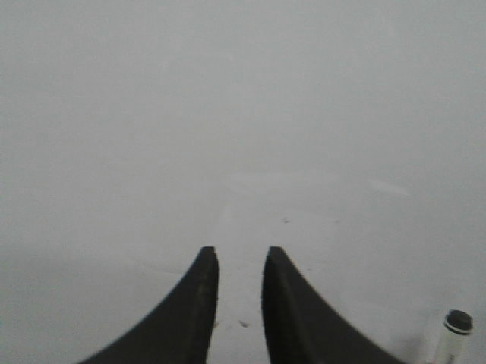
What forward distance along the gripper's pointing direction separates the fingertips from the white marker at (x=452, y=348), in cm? The white marker at (x=452, y=348) lies ahead of the gripper tips, along the gripper axis, by 8.7 centimeters.
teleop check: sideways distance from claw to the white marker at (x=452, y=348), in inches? Centering the tool tip on the white marker at (x=452, y=348) calls for a sideways translation of 5.4 inches to the right.
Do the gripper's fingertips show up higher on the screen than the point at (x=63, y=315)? Yes.
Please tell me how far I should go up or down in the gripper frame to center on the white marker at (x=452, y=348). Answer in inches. The gripper's vertical error to the white marker at (x=452, y=348), expressed in its own frame, is 4.8 inches down.
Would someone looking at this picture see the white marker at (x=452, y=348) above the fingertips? No.
